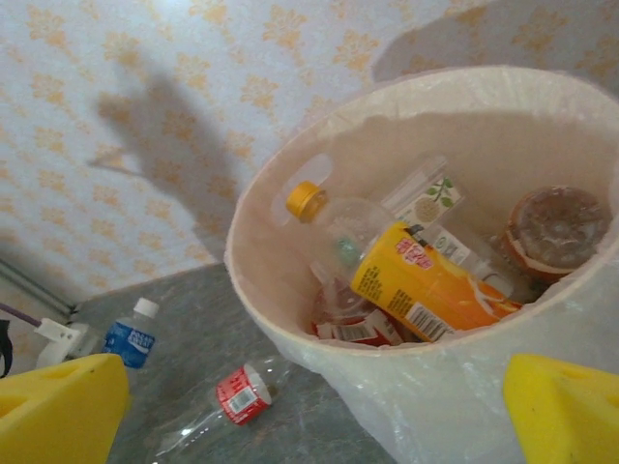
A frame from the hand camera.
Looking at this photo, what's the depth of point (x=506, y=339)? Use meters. 0.15 meters
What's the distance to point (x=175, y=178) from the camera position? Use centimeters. 65 centimeters
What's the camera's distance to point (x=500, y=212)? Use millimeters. 376 millimeters
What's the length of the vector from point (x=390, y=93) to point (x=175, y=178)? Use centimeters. 43 centimeters
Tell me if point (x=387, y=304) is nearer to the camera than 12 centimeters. No
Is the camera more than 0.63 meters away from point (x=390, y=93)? No
